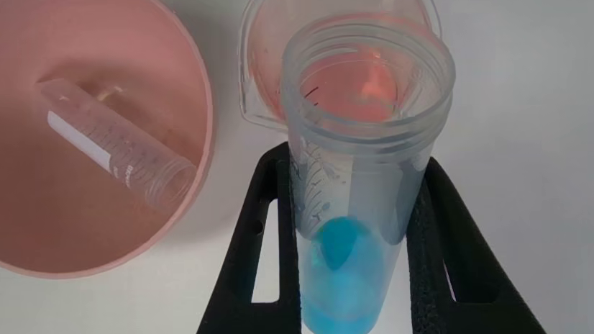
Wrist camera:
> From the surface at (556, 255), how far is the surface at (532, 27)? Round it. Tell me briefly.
approx 14 cm
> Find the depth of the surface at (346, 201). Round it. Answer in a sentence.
I'd estimate 10 cm.
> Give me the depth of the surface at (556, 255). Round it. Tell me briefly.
Maybe 27 cm.
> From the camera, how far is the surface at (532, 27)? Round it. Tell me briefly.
Maybe 28 cm.
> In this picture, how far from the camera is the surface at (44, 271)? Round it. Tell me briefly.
About 22 cm from the camera.
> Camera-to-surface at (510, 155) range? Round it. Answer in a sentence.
I'd say 28 cm.
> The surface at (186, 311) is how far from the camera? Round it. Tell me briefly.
Depth: 29 cm.
